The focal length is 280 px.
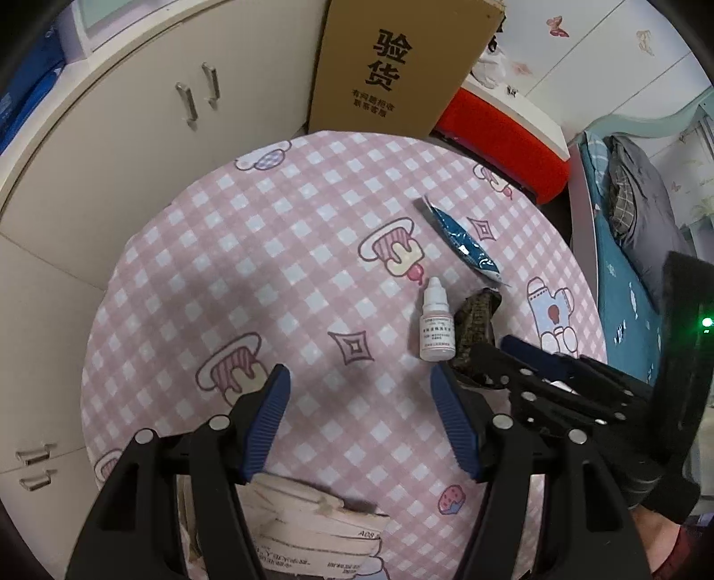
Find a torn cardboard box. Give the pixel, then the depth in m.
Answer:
(313, 531), 0.130 m

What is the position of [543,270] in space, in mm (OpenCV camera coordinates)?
(192, -29, 239)

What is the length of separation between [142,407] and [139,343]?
46mm

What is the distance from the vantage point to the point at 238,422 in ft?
0.25

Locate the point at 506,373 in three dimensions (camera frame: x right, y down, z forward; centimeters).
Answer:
(8.0, 4.1, 13.0)

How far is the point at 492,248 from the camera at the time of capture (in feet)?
0.74

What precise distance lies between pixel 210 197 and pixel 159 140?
33.6 cm

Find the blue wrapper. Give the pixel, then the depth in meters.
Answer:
(464, 242), 0.208 meters

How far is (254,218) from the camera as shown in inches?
7.25

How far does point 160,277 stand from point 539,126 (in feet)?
4.78

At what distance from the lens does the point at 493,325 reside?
0.21 meters

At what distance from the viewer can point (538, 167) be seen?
1.01 meters

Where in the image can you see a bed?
(633,250)

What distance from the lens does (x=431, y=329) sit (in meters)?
0.17

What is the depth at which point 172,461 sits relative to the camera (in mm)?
57

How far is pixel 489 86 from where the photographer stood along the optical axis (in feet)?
2.76

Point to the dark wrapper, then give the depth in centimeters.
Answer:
(474, 321), 18.1 centimeters

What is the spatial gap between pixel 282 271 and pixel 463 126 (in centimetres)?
125.6

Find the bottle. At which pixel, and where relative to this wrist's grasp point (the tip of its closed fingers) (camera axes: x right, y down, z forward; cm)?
[435,330], offset (5.0, -1.4, 4.2)

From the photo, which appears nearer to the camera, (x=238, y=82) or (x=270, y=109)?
(x=238, y=82)

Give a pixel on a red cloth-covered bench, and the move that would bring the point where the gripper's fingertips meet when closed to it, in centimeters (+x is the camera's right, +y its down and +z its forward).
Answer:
(504, 134), offset (66.0, -77.7, 82.1)

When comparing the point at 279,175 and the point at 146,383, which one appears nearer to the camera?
the point at 146,383

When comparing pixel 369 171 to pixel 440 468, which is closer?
pixel 440 468
